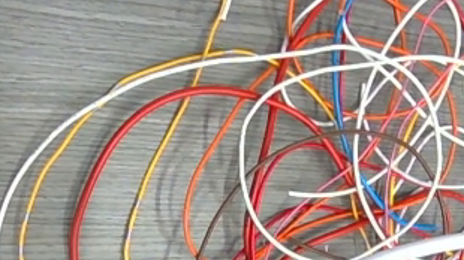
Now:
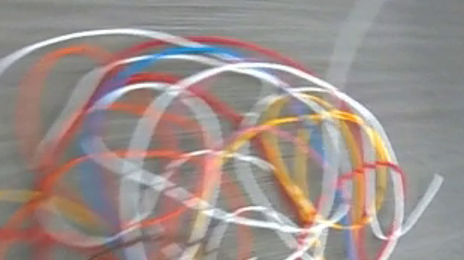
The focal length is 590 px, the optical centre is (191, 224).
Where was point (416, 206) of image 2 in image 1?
out of view
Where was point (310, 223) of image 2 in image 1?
out of view
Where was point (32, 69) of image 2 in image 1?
out of view
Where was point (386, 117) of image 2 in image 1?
out of view
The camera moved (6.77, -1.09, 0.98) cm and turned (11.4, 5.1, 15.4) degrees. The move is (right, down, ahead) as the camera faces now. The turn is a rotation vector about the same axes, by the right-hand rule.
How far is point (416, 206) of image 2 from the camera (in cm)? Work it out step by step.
In image 1: out of view, so can't triangulate
Depth by eye ≈ 36.5 cm
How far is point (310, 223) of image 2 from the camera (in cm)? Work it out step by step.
In image 1: out of view, so can't triangulate
Depth by eye ≈ 31.6 cm
